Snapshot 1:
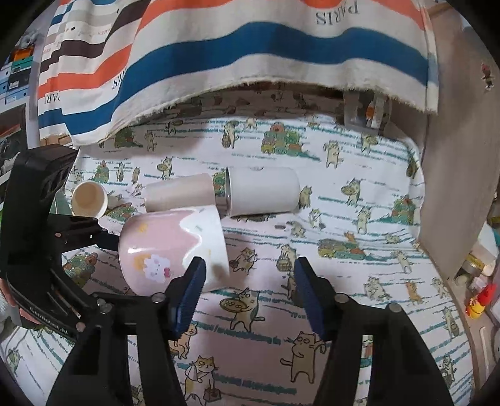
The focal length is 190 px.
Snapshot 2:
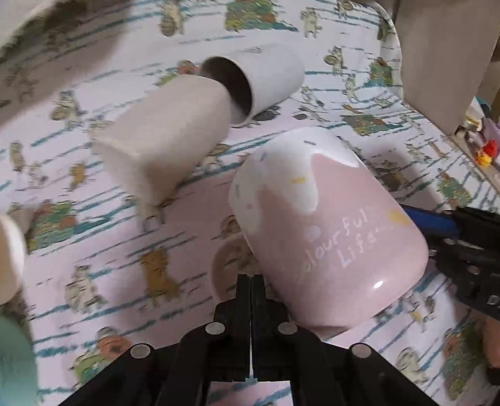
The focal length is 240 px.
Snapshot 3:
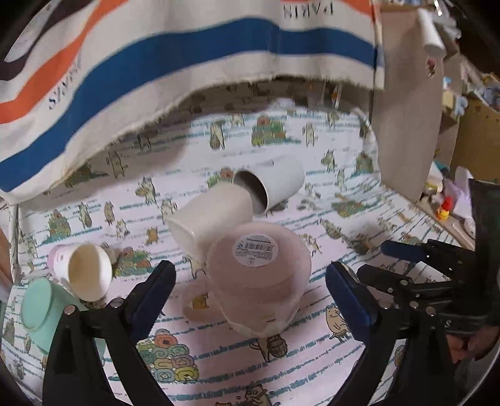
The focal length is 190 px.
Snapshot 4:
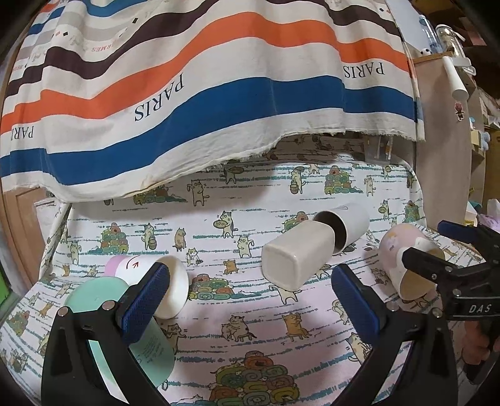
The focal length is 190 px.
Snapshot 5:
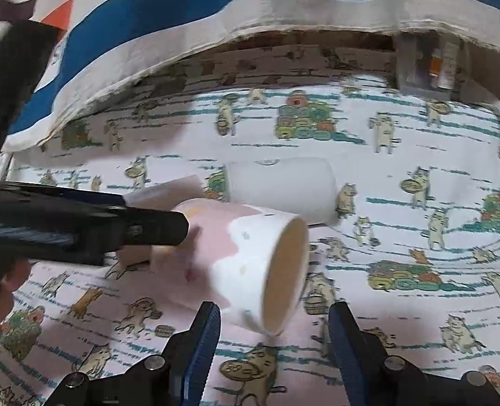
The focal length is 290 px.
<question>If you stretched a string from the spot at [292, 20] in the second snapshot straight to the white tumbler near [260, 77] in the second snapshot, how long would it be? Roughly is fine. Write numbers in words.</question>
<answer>sixteen centimetres</answer>
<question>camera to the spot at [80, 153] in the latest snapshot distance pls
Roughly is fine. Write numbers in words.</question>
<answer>forty-three centimetres</answer>
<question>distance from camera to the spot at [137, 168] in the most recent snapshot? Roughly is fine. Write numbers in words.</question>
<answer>forty-one centimetres</answer>
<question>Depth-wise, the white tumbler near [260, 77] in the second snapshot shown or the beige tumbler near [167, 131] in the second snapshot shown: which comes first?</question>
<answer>the beige tumbler</answer>
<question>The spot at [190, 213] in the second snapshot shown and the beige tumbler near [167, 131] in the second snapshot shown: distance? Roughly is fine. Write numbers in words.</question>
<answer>seven centimetres</answer>
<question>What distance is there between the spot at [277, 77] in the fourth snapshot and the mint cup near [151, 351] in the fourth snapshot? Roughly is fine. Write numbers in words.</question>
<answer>forty-one centimetres</answer>
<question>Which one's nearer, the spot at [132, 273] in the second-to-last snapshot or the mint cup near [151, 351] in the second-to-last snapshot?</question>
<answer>the mint cup near [151, 351] in the second-to-last snapshot</answer>
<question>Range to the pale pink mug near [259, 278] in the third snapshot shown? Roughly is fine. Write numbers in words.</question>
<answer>twelve centimetres</answer>
